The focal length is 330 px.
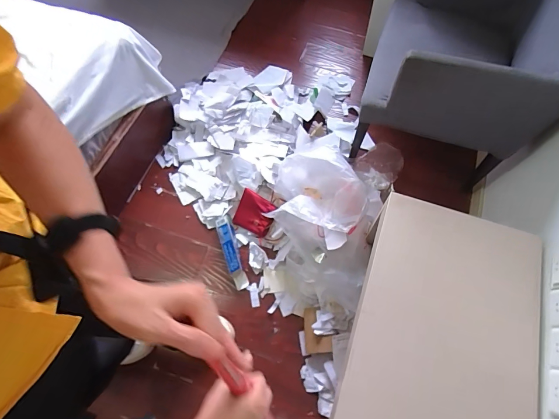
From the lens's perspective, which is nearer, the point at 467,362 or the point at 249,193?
the point at 467,362

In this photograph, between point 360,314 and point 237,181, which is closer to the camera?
point 360,314

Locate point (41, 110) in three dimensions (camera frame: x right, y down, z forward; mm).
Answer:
(-250, -107, 372)

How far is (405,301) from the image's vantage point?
903 mm

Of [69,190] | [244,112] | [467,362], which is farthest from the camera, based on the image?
[244,112]

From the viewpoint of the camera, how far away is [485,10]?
1073mm

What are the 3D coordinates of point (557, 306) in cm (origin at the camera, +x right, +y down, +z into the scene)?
(61.7, 21.5, 67.5)

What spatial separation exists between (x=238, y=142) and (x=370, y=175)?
0.61m

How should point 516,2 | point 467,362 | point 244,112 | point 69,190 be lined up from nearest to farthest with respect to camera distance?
point 69,190 → point 467,362 → point 516,2 → point 244,112

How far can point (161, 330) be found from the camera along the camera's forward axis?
0.991 ft

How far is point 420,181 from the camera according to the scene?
4.855ft

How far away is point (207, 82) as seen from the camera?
171.4 cm

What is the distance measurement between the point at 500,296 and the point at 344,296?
19.73 inches

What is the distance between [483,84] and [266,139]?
94.3 centimetres

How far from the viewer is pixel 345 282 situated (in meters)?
1.12

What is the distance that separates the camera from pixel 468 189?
4.328 ft

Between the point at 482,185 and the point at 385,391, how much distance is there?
831 millimetres

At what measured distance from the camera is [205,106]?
1573 mm

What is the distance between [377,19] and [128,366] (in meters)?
1.82

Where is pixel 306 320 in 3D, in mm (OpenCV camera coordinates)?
(101, 387, 1167)

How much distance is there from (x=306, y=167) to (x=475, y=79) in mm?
612

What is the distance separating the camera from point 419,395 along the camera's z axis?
2.880 feet
